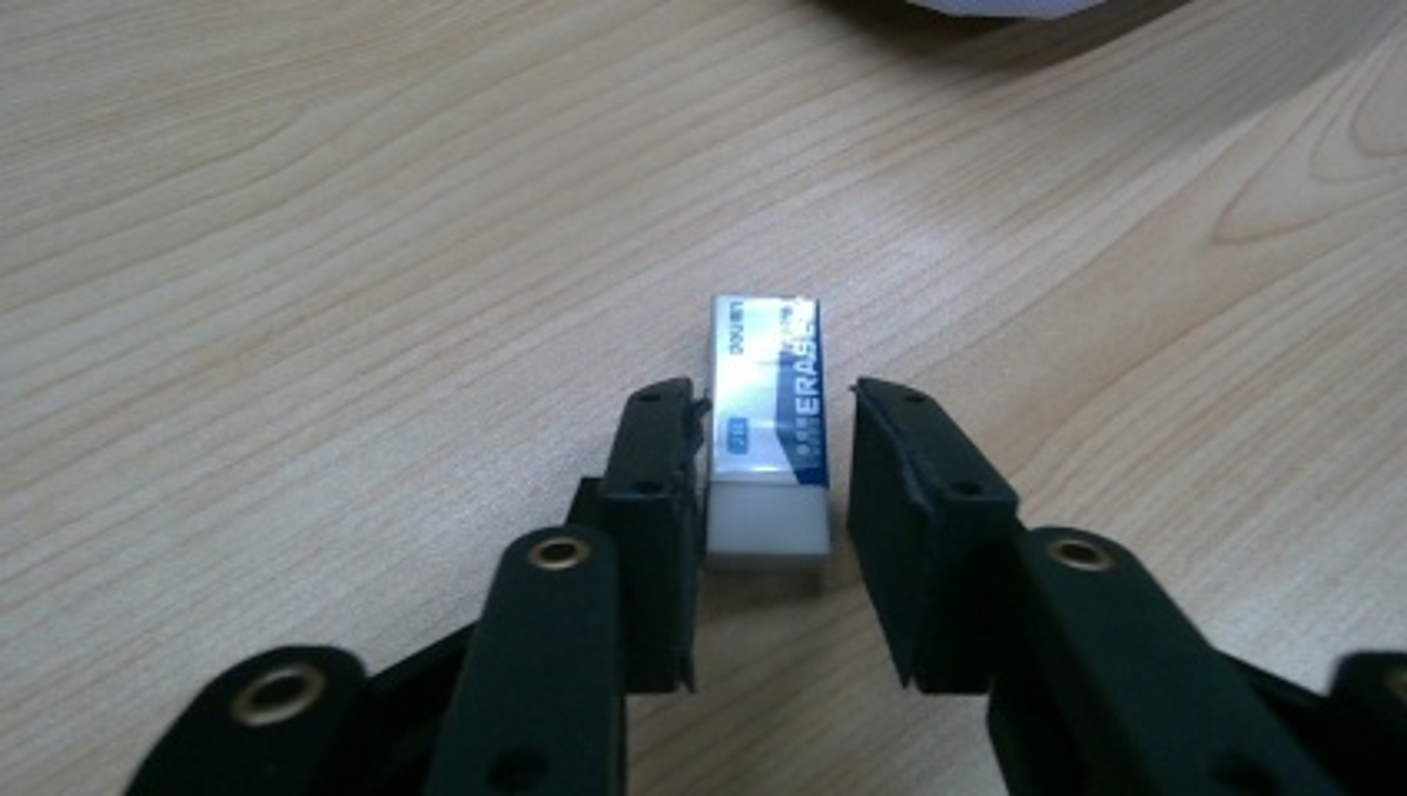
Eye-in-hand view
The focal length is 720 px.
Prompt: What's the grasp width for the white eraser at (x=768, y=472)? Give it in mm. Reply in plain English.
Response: Somewhere near 15 mm.

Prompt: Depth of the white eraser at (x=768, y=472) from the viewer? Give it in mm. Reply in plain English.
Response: Depth: 91 mm.

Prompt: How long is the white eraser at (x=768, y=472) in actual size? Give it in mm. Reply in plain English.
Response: About 37 mm.

